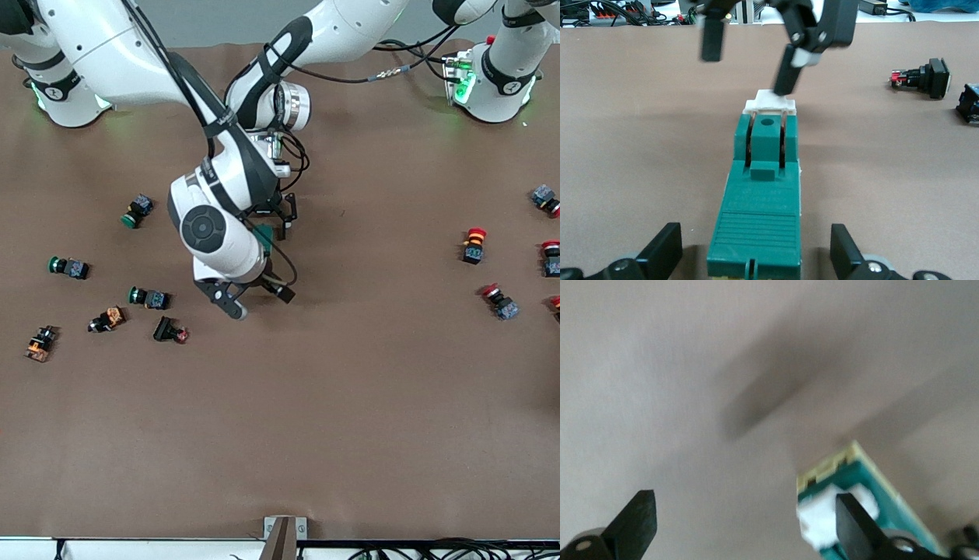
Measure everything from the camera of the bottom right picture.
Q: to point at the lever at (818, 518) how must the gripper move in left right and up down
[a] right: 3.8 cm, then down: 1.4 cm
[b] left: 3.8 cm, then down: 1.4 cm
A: a
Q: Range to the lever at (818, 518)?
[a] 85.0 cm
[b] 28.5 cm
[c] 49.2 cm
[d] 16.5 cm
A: d
